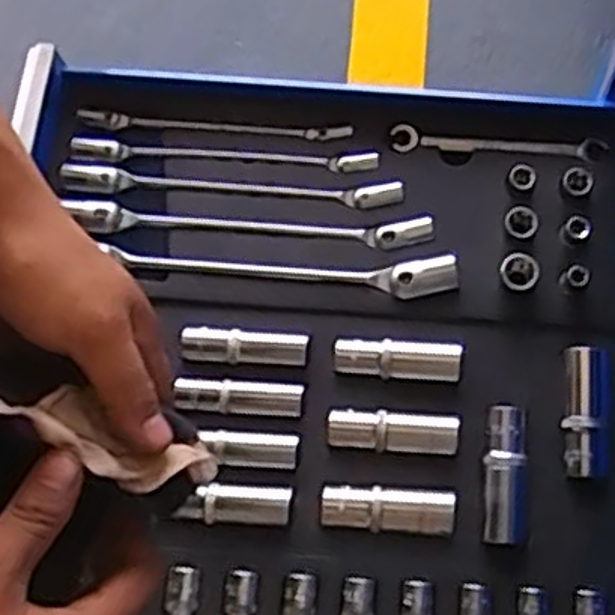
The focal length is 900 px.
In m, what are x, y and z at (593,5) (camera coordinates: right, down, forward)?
(0.398, -0.423, 1.183)

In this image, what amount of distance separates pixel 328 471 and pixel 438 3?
3.125 feet

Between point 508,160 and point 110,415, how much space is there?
0.307 metres

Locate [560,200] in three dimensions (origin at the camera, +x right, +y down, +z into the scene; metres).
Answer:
(0.164, -0.069, 0.564)

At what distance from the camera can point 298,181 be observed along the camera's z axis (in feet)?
1.947

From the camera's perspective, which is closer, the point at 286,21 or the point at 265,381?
the point at 265,381

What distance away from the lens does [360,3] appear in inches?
50.91

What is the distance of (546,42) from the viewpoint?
1198 millimetres

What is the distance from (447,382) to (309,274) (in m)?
0.111

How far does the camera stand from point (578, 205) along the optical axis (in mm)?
561

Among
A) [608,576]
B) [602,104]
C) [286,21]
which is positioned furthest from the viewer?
[286,21]

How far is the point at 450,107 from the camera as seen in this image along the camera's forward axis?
586 mm

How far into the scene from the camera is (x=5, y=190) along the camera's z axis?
40.0 cm

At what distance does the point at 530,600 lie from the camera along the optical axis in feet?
1.692

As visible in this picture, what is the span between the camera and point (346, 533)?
53.8 centimetres

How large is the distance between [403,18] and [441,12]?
0.185ft

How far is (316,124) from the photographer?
0.599 m

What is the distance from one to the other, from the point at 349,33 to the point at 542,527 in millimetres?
949

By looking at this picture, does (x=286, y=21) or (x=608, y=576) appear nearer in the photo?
(x=608, y=576)

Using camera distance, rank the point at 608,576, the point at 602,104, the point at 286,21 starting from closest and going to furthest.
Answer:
the point at 608,576 < the point at 602,104 < the point at 286,21

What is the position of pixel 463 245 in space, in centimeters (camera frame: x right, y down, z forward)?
(9.9, -3.9, 56.0)

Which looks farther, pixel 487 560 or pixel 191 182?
pixel 191 182

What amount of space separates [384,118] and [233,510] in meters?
0.264
